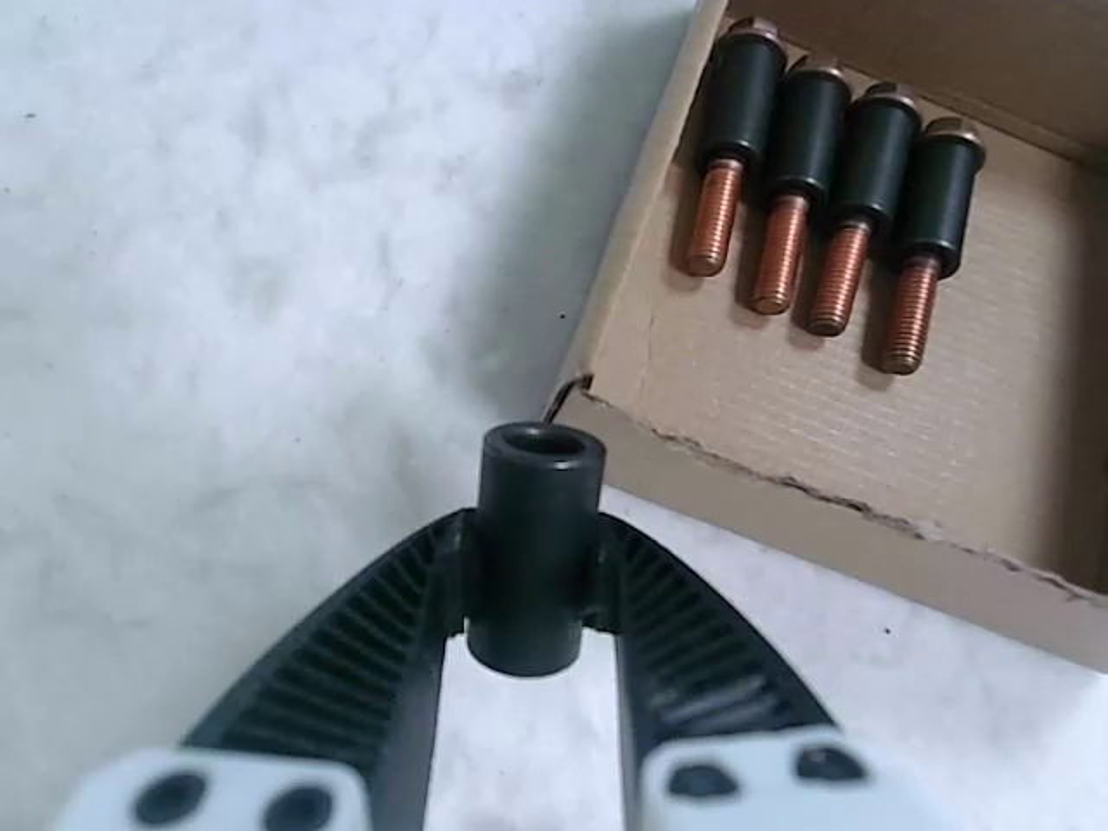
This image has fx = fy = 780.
Input: Could you tell me the width of the sleeve located at 537,502?
Output: ~2.0 cm.
Input: For this image, determine the depth of the sleeve located at 537,502.
Output: ~11.8 cm.
Input: From end to end, how long is the sleeve located at 537,502?
Output: ~4.2 cm.
